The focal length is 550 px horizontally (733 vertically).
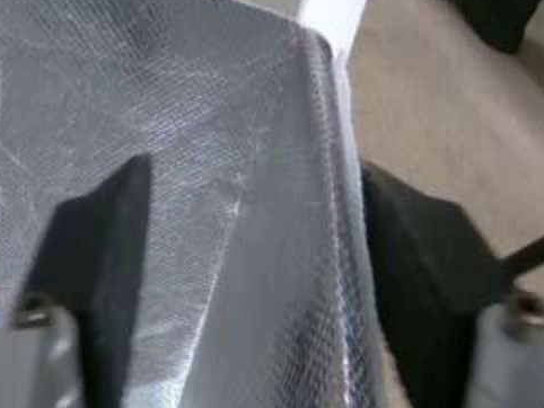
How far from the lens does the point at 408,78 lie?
81.9 centimetres

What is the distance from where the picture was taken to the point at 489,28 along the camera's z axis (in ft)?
3.33

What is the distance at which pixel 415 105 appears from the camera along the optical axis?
76.9 cm

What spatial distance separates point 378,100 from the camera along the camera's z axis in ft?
2.44

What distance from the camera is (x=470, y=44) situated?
98.0 centimetres

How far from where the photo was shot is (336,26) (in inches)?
8.52

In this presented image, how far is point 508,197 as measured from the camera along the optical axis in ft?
2.27

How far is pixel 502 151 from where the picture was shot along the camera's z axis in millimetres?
766

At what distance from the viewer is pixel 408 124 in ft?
2.39
